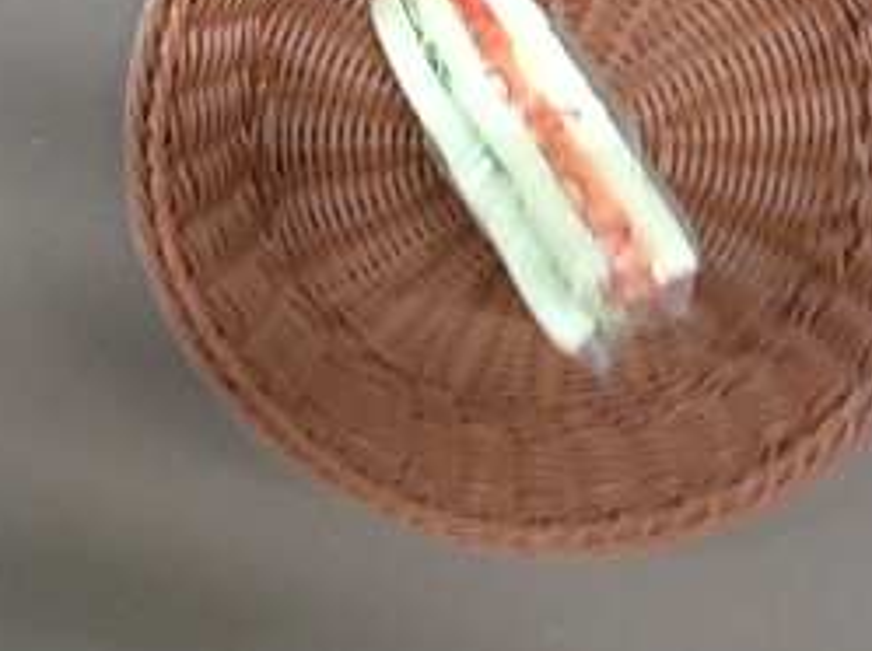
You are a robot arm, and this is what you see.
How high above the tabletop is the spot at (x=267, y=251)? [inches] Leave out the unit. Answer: 0.7
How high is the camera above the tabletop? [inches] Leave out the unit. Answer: 19.7
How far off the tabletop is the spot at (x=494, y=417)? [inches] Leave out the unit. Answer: 0.7
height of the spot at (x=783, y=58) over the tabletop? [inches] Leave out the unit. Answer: 0.7
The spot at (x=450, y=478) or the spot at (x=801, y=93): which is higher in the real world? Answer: spot at (x=450, y=478)
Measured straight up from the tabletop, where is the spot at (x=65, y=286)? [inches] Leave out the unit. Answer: 0.0
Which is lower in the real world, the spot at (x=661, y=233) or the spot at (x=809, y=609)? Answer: spot at (x=809, y=609)
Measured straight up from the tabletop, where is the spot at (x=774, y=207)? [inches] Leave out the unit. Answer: 0.6
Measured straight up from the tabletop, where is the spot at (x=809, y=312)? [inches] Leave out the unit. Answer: 0.9
